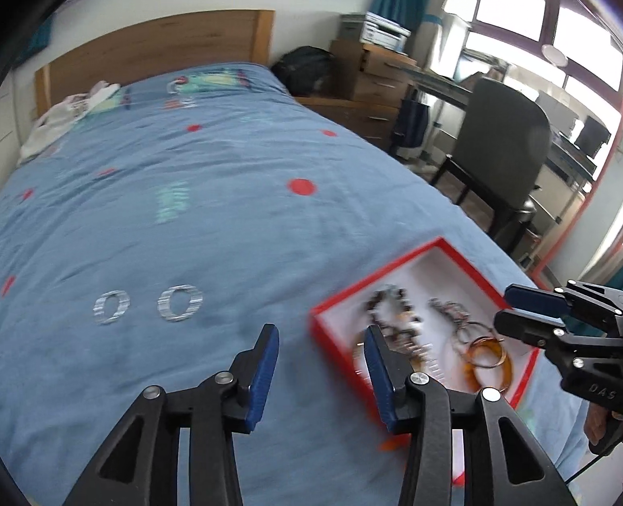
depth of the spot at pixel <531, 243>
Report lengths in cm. approximately 99.2 cm
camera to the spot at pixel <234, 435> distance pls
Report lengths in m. approximately 0.142 m
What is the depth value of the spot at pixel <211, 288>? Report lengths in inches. approximately 9.2 in
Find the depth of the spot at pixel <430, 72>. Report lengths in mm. approximately 943 mm
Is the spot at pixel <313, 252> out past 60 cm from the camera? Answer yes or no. no
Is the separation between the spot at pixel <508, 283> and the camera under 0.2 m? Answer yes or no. no
